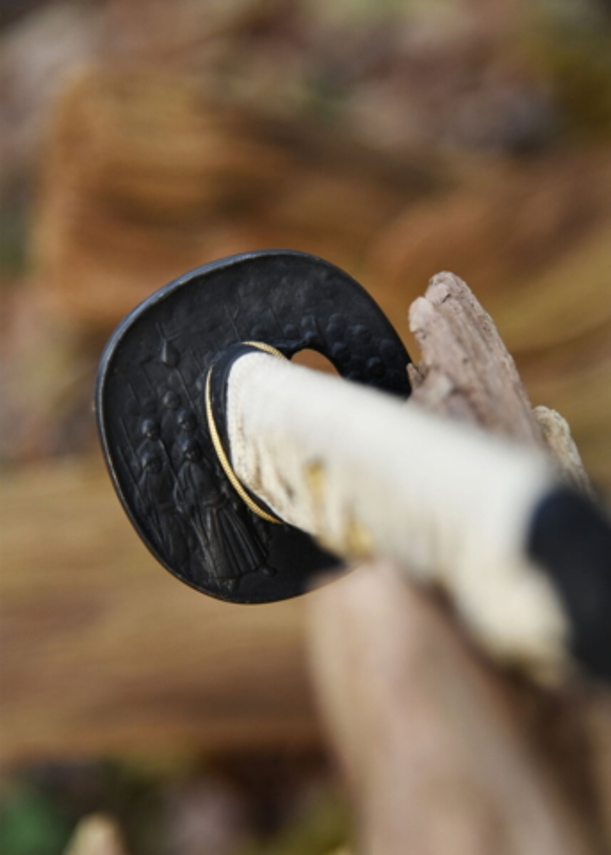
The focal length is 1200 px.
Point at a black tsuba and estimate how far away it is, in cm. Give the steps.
Pixel: (179, 417)
Opposite edges: (171, 570), (282, 250)
Size in the image = √((282 - 171)² + (570 - 250)²) = 339 px
True size ≈ 8.8 cm
Depth = focal length × true size / size in the image = 1200 × 8.8 / 339 = 31.2 cm
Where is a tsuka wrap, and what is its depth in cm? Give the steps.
Pixel: (405, 496)
Opposite edges: (230, 374), (569, 624)
Size in the image = √((569 - 230)² + (624 - 374)²) = 421 px
True size ≈ 7.4 cm
Depth = focal length × true size / size in the image = 1200 × 7.4 / 421 = 21.1 cm
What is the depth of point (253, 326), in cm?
31.6
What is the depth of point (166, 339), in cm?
31.2
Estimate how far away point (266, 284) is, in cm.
31.5
